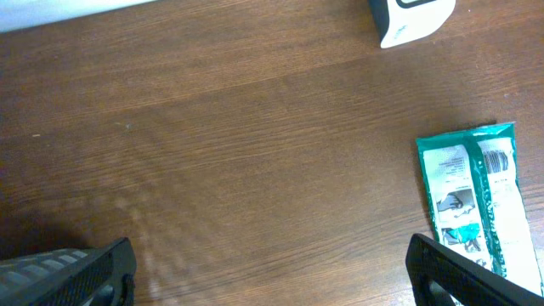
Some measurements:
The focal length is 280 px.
- Q: how far are the fingertips from the barcode?
Options: 17in | 10in
- 17in
- Tell me the sideways distance I'd have to cover to line up with the green packet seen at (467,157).
Options: right 11in | left 11in
- right 11in
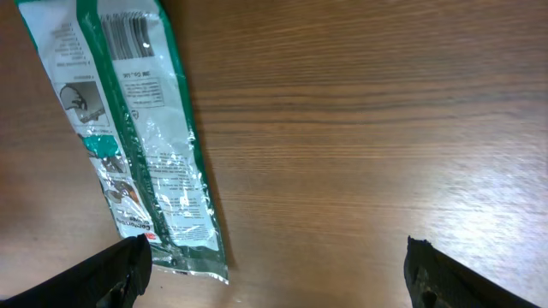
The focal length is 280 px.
- Q: how far are the fingertips from the barcode?
Options: 8in | 4in
- 8in
- Tell me the sideways distance I'd have to cover to line up with the green packet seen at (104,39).
Options: right 5in | left 5in
- left 5in
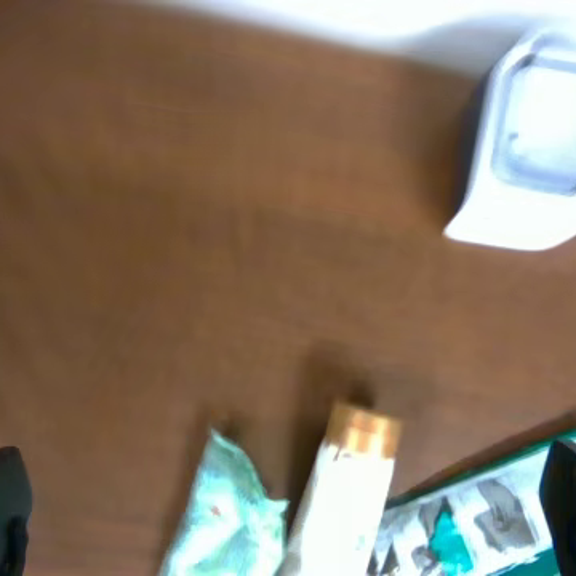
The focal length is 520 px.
- Q: how far are the fingertips from the pale green soft pack?
Options: 6in | 11in | 20in
- 11in
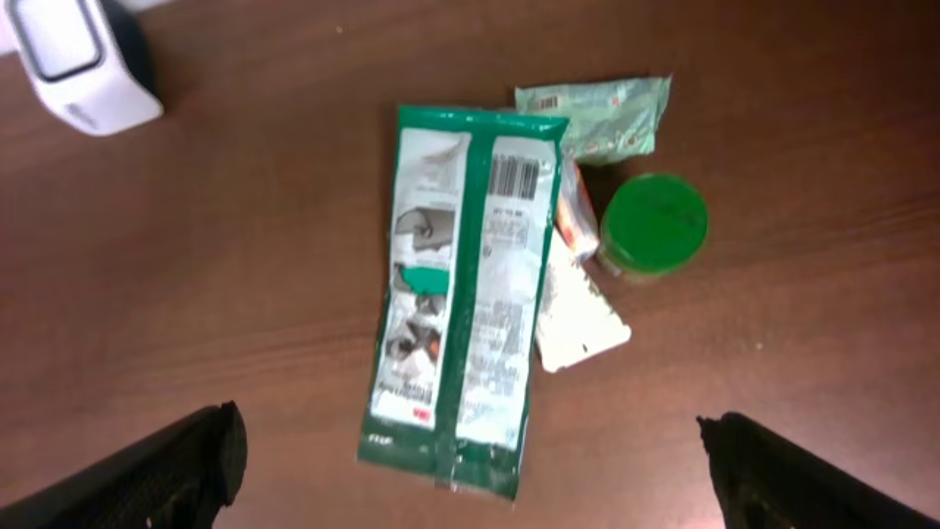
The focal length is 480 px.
- Q: how far are the fingertips from the green packet seen at (478,163)?
Options: 24in | 12in
- 12in
